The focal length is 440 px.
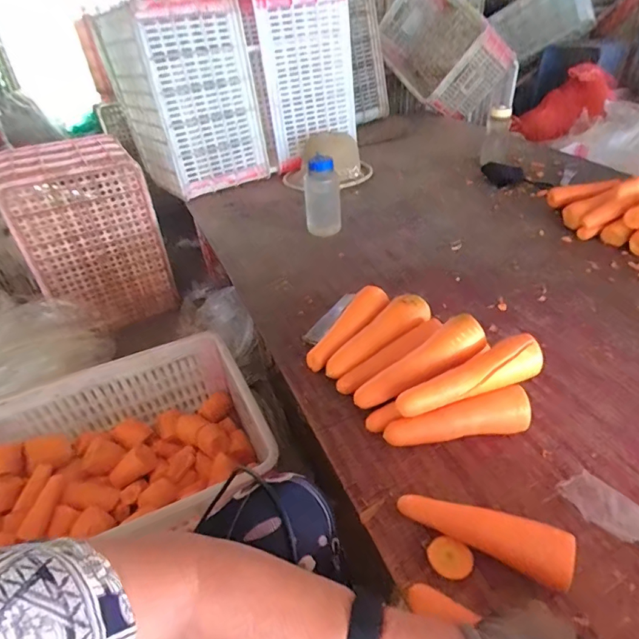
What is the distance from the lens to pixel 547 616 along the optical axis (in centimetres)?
35.3

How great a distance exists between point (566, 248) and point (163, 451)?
92.9 centimetres

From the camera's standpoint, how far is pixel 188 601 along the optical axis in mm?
289

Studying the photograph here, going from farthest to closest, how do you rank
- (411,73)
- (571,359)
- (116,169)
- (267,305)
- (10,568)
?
(411,73), (116,169), (267,305), (571,359), (10,568)

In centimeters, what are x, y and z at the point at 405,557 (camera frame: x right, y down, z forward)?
(9.1, 25.0, 46.1)

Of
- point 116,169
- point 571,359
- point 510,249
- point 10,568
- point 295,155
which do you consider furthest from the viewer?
point 295,155

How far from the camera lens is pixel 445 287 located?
83.6 centimetres

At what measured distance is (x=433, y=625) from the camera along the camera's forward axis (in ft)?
1.096

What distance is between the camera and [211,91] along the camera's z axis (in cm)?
119.7

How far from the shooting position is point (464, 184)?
47.21 inches

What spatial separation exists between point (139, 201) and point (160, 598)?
1.133m

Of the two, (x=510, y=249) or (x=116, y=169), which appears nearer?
(x=510, y=249)

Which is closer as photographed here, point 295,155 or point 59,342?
point 59,342

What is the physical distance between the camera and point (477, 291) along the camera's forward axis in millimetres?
815

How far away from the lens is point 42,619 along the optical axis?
21.3 centimetres

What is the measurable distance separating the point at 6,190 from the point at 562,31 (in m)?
2.499

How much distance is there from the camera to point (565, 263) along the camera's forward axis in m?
0.875

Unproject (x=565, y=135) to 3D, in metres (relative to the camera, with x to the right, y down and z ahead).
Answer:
(1.138, -0.849, 2.006)

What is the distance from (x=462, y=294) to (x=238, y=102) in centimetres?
86.5

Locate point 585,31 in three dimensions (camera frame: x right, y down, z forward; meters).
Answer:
(1.333, -1.441, 2.176)

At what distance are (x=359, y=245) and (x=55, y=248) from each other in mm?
799

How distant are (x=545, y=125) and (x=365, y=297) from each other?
6.172 ft
